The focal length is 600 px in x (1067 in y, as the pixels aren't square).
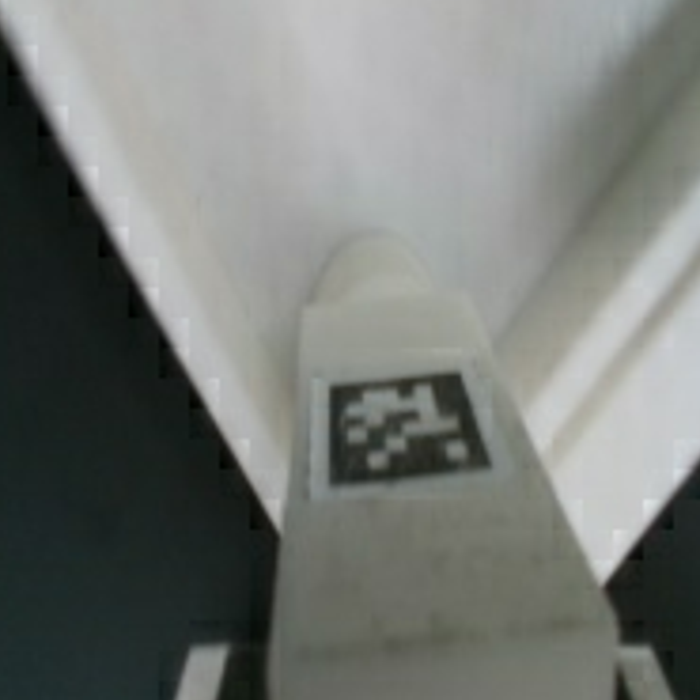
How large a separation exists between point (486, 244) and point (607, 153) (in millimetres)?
31

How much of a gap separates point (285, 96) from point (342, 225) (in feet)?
0.066

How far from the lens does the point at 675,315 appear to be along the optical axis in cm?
12.0

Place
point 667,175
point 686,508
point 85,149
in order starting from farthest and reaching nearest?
1. point 686,508
2. point 667,175
3. point 85,149

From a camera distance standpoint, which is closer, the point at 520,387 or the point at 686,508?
the point at 520,387

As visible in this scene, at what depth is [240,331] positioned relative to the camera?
12.8cm

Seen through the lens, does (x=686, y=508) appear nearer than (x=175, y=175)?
No

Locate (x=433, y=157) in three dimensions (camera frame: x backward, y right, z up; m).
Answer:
(-0.136, 0.019, 0.025)

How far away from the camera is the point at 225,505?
0.148 meters

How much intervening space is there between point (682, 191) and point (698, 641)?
8.8 centimetres

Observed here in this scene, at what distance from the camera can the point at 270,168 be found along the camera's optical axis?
134 millimetres

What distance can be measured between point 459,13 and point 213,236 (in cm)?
6.1

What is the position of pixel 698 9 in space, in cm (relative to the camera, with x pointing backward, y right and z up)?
(-13.6, 8.0, 4.4)

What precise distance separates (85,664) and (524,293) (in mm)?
120

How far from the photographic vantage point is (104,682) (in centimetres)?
15.3

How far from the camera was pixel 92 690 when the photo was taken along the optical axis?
15.3 cm

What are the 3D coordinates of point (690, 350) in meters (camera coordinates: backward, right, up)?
(-0.121, 0.070, 0.000)

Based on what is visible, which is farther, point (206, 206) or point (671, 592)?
point (671, 592)

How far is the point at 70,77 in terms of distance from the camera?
105 mm

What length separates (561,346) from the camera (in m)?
0.124

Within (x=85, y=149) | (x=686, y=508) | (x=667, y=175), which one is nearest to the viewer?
(x=85, y=149)

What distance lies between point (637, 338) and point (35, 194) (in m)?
0.127

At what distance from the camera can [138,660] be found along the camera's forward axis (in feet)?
0.501
